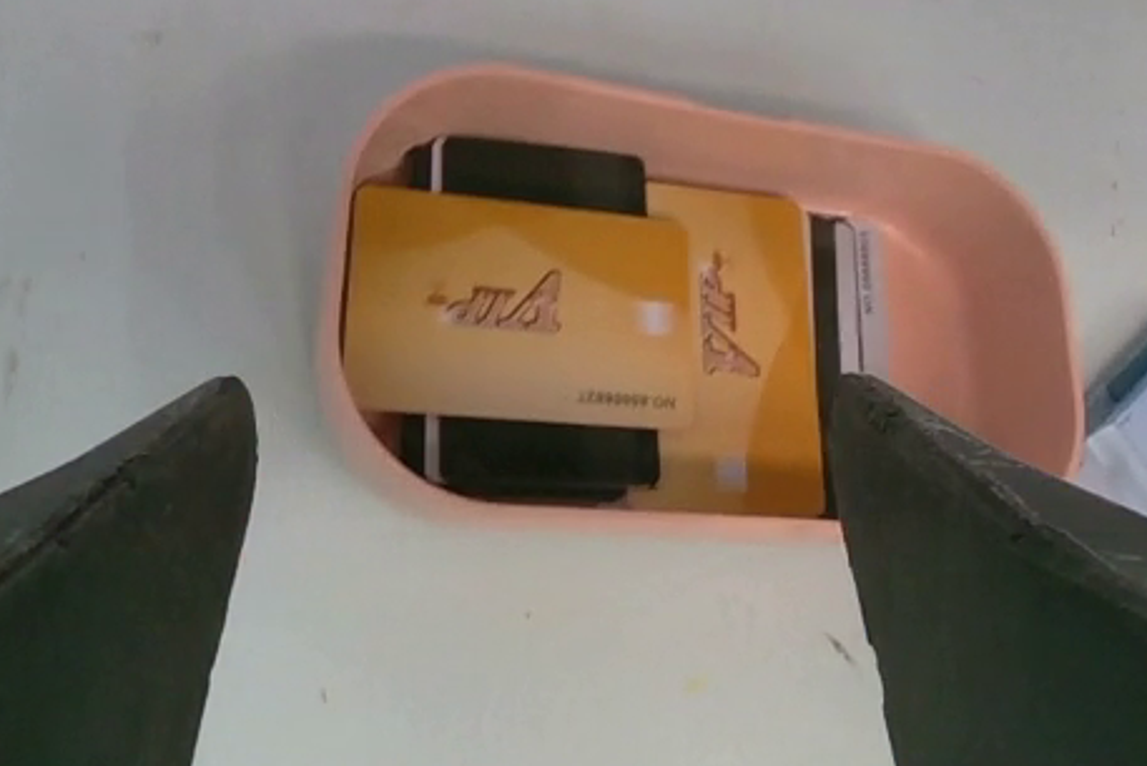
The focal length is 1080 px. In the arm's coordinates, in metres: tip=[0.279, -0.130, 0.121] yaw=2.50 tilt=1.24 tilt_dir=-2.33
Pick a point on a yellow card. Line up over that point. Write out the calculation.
Yellow card: pixel (520, 320)
Spot straight below the gripper: (402, 497)
Error right in the picture ≈ 0.028 m
Error up in the picture ≈ 0.044 m
Picture right, in the arm's axes = (cos(yaw), sin(yaw)) = (cos(2.50), sin(2.50)) = (-0.801, 0.598)
Picture up, in the arm's axes = (-sin(yaw), cos(yaw)) = (-0.598, -0.801)
Move = error right × picture right + error up × picture up = 0.028 × (-0.801, 0.598) + 0.044 × (-0.598, -0.801) = (-0.049, -0.018) m
Goal = tip + move = (0.279, -0.130) + (-0.049, -0.018) = (0.230, -0.148) m
Length of the move = √((-0.049)² + (-0.018)²) = 0.052 m
Already lined up (within 0.02 m)? 0.052 ≥ 0.02, so no
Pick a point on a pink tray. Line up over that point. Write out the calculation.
Pink tray: pixel (987, 360)
Spot straight below the gripper: (402, 497)
Error right in the picture ≈ 0.165 m
Error up in the picture ≈ 0.045 m
Picture right, in the arm's axes = (cos(yaw), sin(yaw)) = (cos(2.50), sin(2.50)) = (-0.801, 0.598)
Picture up, in the arm's axes = (-sin(yaw), cos(yaw)) = (-0.598, -0.801)
Move = error right × picture right + error up × picture up = 0.165 × (-0.801, 0.598) + 0.045 × (-0.598, -0.801) = (-0.159, 0.063) m
Goal = tip + move = (0.279, -0.130) + (-0.159, 0.063) = (0.120, -0.067) m
Length of the move = √((-0.159)² + 0.063²) = 0.171 m
Already lined up (within 0.02 m)? 0.171 ≥ 0.02, so no
